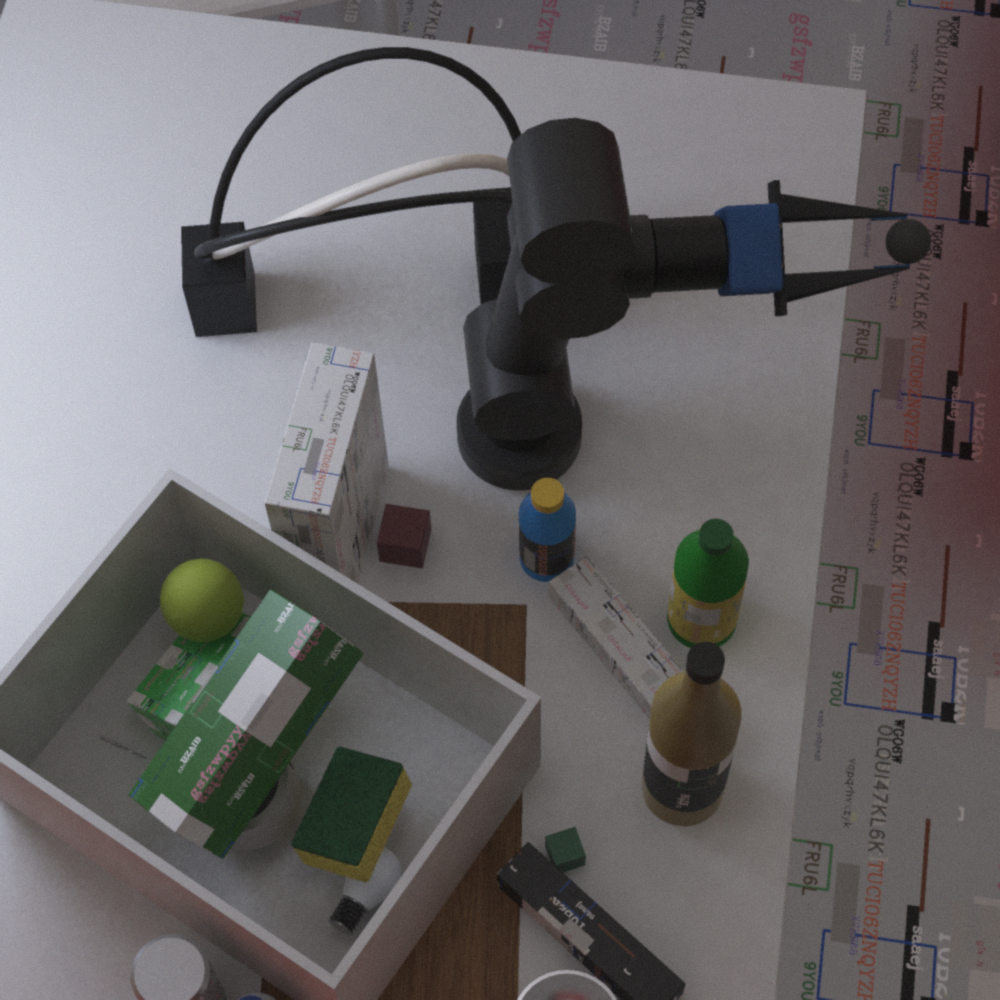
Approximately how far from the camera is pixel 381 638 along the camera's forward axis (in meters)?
1.928

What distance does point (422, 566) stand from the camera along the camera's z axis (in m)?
2.064

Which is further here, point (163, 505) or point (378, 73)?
point (378, 73)

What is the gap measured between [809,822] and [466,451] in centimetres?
88.2

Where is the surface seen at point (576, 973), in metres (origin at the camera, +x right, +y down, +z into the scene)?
(0.066, 0.410, 1.859)

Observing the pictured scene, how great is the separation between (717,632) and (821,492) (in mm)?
203

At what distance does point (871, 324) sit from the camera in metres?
3.048

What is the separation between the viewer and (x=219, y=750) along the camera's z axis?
1.794 m

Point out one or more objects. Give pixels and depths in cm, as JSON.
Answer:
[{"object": "cube", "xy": [565, 849], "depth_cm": 191.0}]

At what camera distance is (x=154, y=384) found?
216.7 centimetres

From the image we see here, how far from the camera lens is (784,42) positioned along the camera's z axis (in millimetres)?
3279

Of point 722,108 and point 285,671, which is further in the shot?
point 722,108

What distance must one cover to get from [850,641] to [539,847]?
0.992 metres

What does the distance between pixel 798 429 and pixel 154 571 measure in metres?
0.647

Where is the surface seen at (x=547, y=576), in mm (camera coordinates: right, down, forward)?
(45, 73, 2049)

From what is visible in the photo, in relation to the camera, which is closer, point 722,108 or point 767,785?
point 767,785

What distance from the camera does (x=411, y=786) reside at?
191.4 centimetres

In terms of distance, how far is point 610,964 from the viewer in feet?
6.085
